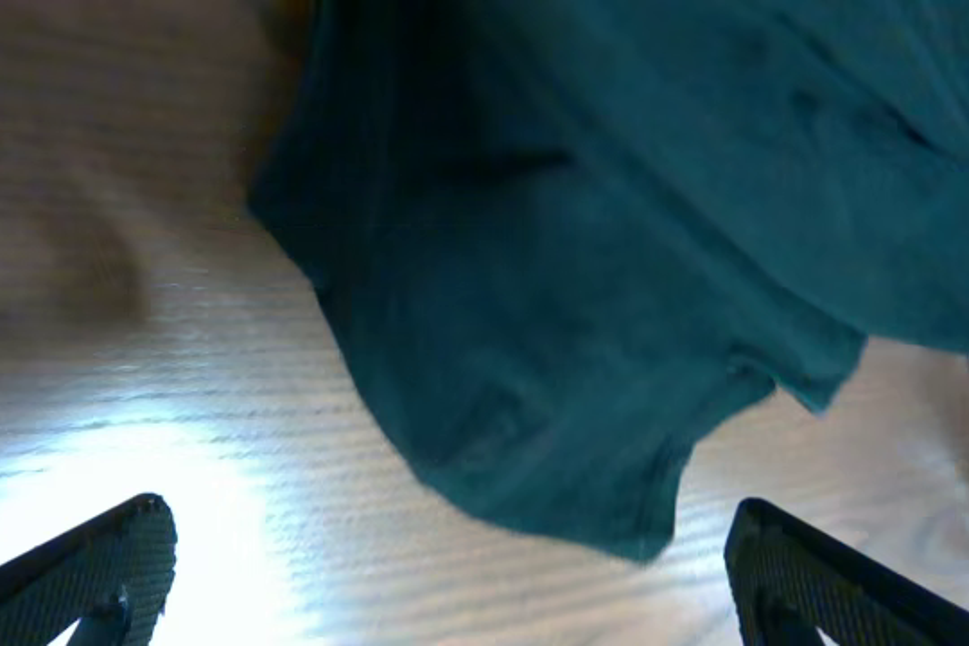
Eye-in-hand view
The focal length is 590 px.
- the dark fabric at (607, 200) forward distance from tips along the gripper's pointing direction (cm): 11
- gripper-frame up/down to the dark fabric at (607, 200) (cm; use signs: + is up): 3
- the dark fabric at (607, 200) lateral displacement from the gripper axis (cm; positive means left): -5
